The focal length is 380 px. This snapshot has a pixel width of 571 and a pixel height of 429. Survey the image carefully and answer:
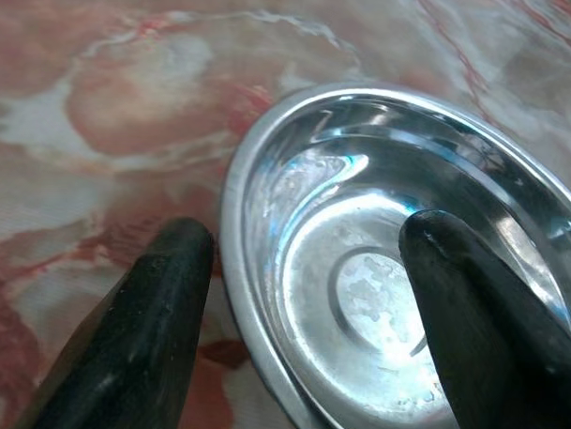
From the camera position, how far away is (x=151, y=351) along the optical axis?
0.058 meters

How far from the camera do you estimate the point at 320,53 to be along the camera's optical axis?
0.809ft

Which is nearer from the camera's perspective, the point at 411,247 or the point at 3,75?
the point at 411,247

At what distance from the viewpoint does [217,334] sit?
0.421ft

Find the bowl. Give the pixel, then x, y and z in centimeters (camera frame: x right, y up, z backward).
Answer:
(356, 274), at (2.9, -2.4, -15.2)

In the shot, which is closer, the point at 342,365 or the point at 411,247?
the point at 411,247

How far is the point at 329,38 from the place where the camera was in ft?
0.860

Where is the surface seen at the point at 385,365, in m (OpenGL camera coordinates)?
(0.037, -0.055, -0.139)

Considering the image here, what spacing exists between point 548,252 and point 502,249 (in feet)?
0.056

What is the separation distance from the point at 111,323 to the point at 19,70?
15.8 centimetres

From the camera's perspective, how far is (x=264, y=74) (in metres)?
0.217

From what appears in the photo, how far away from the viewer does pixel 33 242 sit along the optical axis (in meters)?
0.127

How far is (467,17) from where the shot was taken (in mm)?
372

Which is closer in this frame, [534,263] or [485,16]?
[534,263]

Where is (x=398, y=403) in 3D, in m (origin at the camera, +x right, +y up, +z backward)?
(0.040, -0.066, -0.133)

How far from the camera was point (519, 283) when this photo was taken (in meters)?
0.068

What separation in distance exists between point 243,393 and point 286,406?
5.2 cm

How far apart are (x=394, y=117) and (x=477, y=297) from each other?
10.6cm
